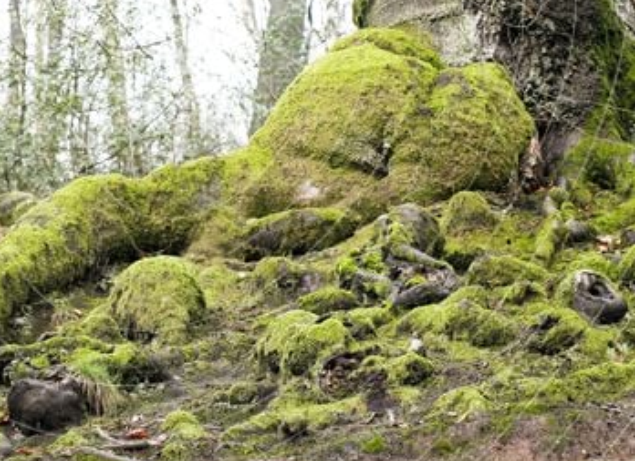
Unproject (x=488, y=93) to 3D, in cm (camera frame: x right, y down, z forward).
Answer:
(71, -57, 502)

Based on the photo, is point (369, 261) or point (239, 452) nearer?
point (239, 452)

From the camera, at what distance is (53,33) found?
839cm

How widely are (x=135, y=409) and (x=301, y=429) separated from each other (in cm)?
67

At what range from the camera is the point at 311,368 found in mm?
3611

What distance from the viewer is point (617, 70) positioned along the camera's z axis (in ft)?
18.5

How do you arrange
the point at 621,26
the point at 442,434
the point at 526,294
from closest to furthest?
the point at 442,434 → the point at 526,294 → the point at 621,26

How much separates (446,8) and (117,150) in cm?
351

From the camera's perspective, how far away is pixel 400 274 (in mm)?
4134

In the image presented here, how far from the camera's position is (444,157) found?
489 cm

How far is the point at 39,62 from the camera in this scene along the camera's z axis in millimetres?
8582

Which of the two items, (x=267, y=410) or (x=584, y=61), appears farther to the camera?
(x=584, y=61)

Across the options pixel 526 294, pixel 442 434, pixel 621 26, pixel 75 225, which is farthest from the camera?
pixel 621 26

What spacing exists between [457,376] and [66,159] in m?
5.67

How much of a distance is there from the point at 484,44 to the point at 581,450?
2.79m

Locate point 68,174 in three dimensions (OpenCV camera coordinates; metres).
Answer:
(-1.77, -0.40, 8.34)

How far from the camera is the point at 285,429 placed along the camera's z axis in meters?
3.28

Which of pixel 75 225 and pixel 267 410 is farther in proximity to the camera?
pixel 75 225

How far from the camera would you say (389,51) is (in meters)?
5.28

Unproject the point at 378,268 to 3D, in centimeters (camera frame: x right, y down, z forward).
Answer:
(21, 13, 419)

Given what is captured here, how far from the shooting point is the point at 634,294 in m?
3.87

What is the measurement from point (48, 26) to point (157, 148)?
120 centimetres

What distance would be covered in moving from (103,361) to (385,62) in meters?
1.98
